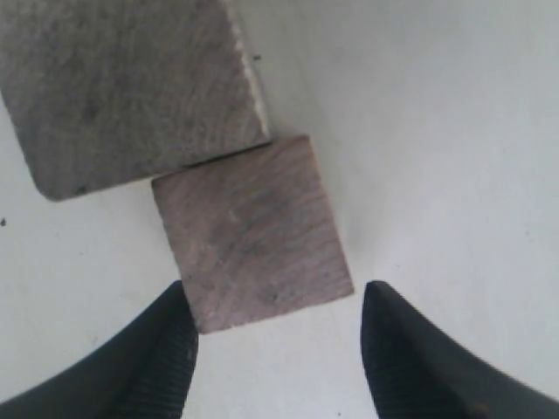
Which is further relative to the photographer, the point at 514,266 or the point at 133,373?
the point at 514,266

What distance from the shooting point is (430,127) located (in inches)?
5.34

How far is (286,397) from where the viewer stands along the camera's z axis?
15.0cm

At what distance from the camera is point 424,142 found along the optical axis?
0.14 meters

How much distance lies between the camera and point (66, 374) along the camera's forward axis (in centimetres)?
7.3

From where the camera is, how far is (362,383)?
147 mm

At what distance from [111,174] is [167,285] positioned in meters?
0.07

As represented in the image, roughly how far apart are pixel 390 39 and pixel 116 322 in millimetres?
130

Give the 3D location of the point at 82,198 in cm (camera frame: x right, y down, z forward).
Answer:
(-6.5, 0.2, 14.4)

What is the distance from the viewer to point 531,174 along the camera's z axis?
13.6cm

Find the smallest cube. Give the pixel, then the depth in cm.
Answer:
(253, 236), 9.8 cm

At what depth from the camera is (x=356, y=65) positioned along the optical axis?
0.13m

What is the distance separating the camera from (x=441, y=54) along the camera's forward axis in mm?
132

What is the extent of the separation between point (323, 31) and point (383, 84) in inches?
0.97

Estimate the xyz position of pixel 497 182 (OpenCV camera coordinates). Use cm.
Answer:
(6.9, -0.3, 13.7)

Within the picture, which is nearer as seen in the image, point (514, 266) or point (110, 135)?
point (110, 135)

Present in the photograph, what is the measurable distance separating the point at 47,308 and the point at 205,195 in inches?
3.61
